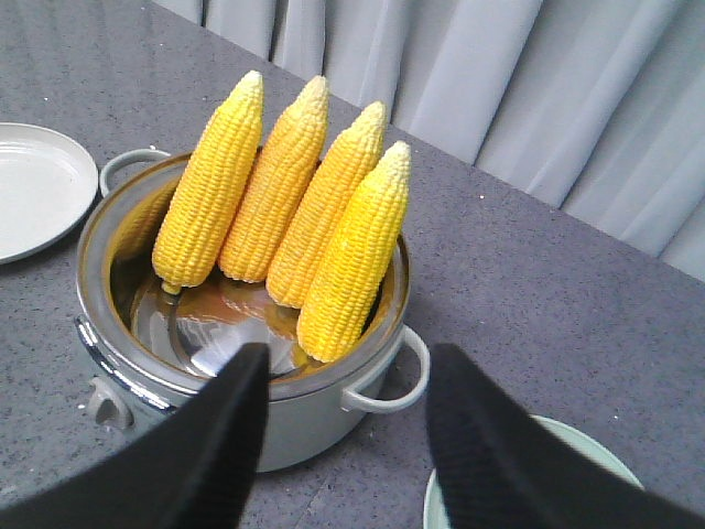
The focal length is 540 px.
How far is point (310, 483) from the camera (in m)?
0.426
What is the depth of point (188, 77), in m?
0.757
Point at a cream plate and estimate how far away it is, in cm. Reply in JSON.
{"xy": [47, 171], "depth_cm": 57.9}
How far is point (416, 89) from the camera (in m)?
0.723
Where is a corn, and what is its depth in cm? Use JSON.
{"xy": [342, 294], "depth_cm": 40.1}
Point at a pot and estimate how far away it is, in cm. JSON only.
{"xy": [320, 399], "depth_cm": 34.3}
